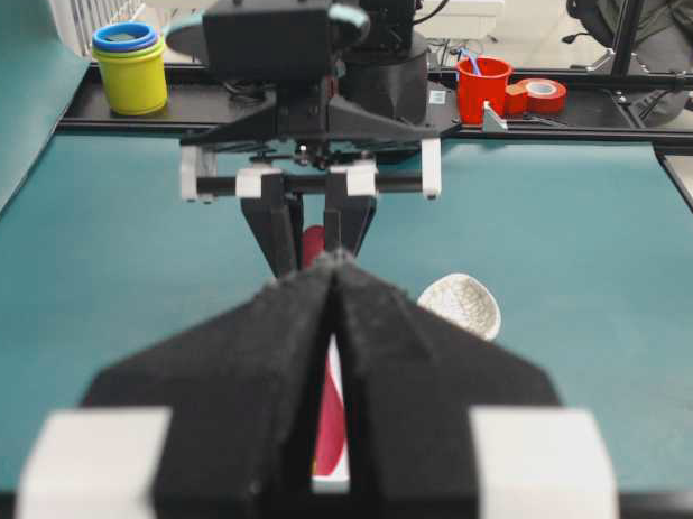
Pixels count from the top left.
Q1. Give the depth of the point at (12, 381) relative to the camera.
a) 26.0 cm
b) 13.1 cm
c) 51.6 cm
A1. c

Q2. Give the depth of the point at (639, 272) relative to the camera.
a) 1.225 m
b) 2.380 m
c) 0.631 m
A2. c

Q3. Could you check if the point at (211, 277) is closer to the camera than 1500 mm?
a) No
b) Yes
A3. b

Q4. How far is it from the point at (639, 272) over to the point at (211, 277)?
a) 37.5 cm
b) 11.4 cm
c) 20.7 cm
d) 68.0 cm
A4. a

